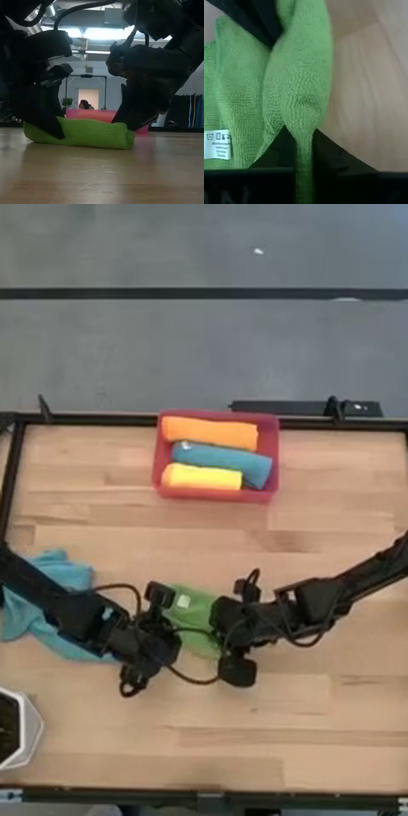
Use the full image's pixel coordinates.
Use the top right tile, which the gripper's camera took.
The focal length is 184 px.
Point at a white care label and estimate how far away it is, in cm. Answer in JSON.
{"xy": [217, 144], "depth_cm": 13.3}
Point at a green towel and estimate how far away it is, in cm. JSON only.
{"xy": [301, 122], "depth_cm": 9.4}
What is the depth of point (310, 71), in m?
0.104
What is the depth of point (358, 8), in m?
0.125
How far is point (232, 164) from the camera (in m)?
0.123
